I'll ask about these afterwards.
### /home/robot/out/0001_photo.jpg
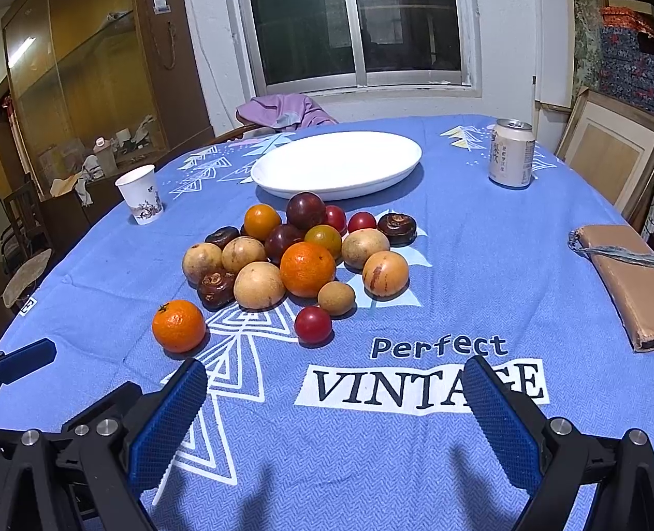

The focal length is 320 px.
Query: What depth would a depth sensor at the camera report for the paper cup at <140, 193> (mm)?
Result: about 444 mm
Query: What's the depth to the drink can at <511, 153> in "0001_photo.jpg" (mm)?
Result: about 358 mm
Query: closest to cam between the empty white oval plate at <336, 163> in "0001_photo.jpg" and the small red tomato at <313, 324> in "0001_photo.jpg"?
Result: the small red tomato
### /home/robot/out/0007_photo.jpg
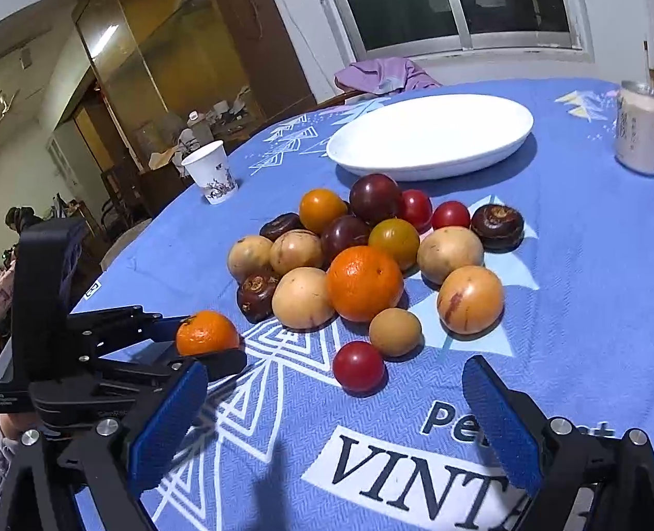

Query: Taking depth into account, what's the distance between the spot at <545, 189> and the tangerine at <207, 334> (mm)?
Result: about 307 mm
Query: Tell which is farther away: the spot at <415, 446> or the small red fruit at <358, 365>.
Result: the small red fruit at <358, 365>
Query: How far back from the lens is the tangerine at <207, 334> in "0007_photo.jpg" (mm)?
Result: about 203 mm
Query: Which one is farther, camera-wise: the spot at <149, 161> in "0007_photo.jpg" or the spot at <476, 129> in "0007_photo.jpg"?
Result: the spot at <149, 161> in "0007_photo.jpg"
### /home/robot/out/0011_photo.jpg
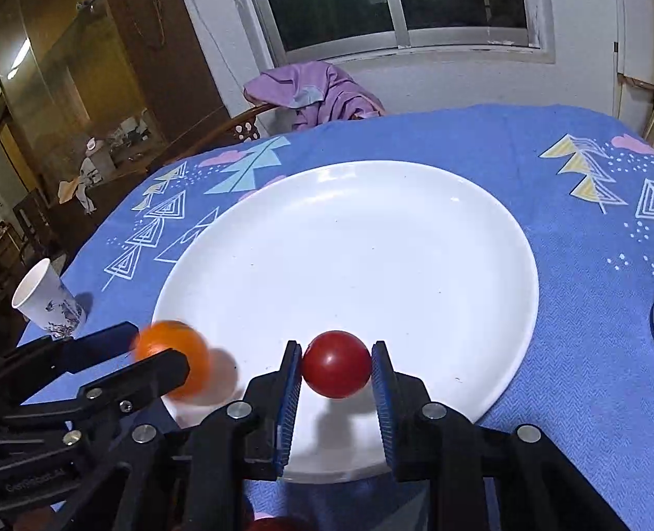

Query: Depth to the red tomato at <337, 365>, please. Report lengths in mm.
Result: about 113 mm
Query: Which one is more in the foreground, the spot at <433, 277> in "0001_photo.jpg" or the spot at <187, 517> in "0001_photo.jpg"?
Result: the spot at <187, 517> in "0001_photo.jpg"
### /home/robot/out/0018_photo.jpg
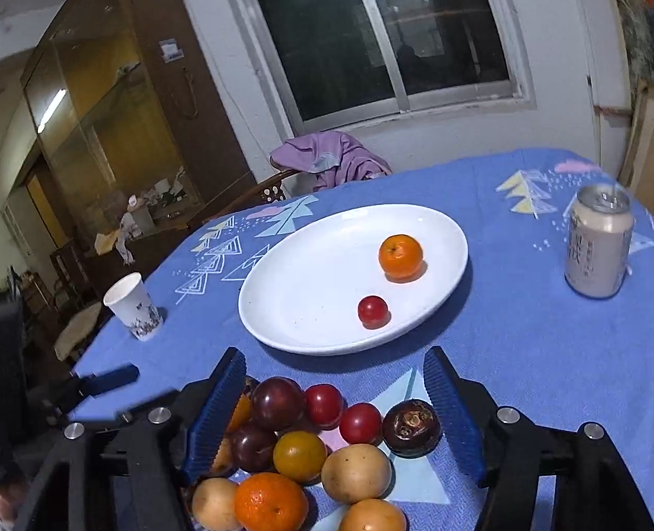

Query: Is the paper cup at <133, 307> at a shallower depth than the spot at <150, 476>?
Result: no
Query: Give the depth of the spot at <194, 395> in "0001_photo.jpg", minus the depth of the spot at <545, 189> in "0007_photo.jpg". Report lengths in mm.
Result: -140 mm
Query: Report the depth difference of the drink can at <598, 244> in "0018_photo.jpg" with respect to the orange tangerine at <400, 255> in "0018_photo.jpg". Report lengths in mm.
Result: about -132 mm
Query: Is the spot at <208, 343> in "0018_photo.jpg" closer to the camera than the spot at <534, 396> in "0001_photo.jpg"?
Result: no
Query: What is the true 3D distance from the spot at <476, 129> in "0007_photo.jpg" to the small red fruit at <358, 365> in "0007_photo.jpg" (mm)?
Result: about 350 mm
